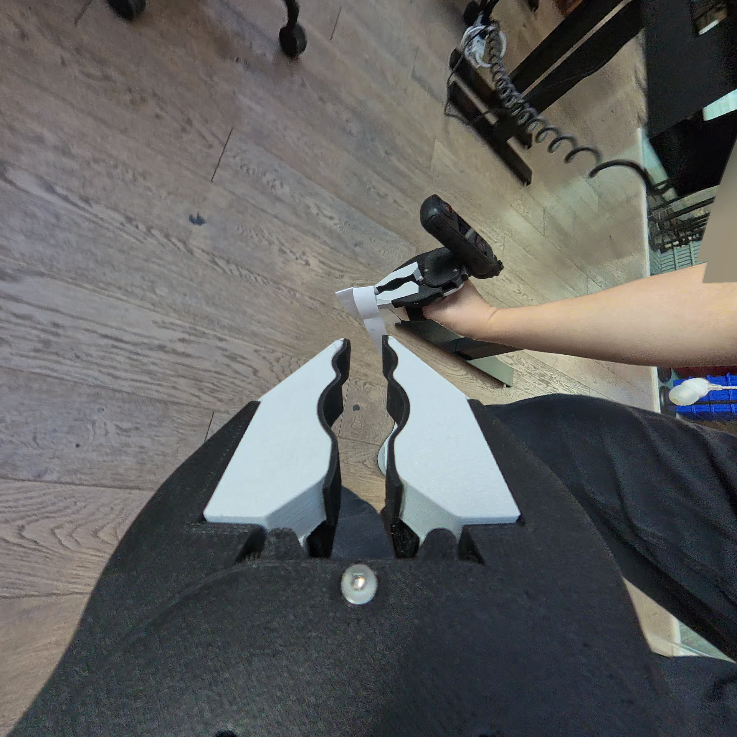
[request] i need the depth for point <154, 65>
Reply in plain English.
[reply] Point <154, 65> sits about 679mm away.
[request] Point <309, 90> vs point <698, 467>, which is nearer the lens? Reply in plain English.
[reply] That would be point <698, 467>.
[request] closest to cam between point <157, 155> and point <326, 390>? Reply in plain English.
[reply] Closer: point <326, 390>
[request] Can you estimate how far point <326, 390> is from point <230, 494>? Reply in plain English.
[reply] The distance is about 41mm.
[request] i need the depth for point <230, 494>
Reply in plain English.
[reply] 68mm.
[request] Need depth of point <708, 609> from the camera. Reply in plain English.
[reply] About 296mm from the camera.
